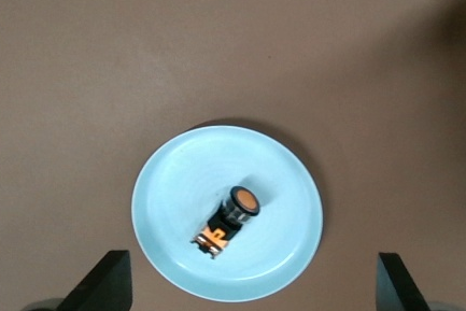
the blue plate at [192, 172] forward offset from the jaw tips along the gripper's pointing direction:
243 mm
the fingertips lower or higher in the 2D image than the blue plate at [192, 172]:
Lower
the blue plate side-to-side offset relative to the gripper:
Left by 76 mm
